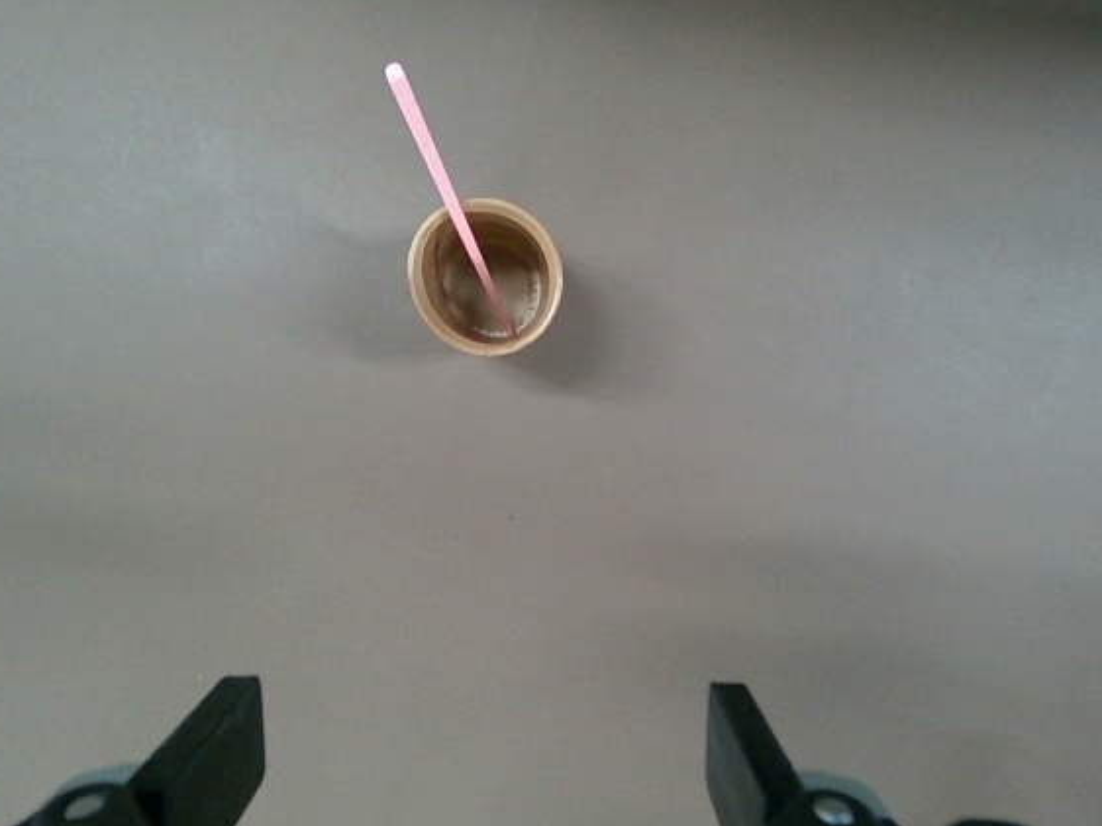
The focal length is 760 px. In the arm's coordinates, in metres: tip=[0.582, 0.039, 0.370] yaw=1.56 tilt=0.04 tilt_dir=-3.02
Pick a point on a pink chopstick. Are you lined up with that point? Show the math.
Pink chopstick: at (395, 75)
Going straight down, the gripper lands at: (524, 464)
Offset right in the image ≈ -0.046 m
Offset up in the image ≈ 0.191 m
Image right, in the arm's axes = (cos(yaw), sin(yaw)) = (cos(1.56), sin(1.56)) = (0.011, 1.000)
Image up, in the arm's axes = (-sin(yaw), cos(yaw)) = (-1.000, 0.011)
Move = offset right · image right + offset up · image up = -0.046 · (0.011, 1.000) + 0.191 · (-1.000, 0.011) = (-0.192, -0.044) m
Target = tip + move = (0.582, 0.039) + (-0.192, -0.044) = (0.390, -0.005) m
Distance to move = √((-0.192)² + (-0.044)²) = 0.197 m
Lined up (within 0.02 m)? 0.197 ≥ 0.02, so no
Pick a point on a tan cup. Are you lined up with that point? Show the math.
Tan cup: at (518, 273)
Going straight down, the gripper lands at: (524, 464)
Offset right in the image ≈ -0.001 m
Offset up in the image ≈ 0.132 m
Image right, in the arm's axes = (cos(yaw), sin(yaw)) = (cos(1.56), sin(1.56)) = (0.011, 1.000)
Image up, in the arm's axes = (-sin(yaw), cos(yaw)) = (-1.000, 0.011)
Move = offset right · image right + offset up · image up = -0.001 · (0.011, 1.000) + 0.132 · (-1.000, 0.011) = (-0.132, 0.000) m
Target = tip + move = (0.582, 0.039) + (-0.132, 0.000) = (0.450, 0.039) m
Distance to move = √((-0.132)² + 0.000²) = 0.132 m
Lined up (within 0.02 m)? 0.132 ≥ 0.02, so no
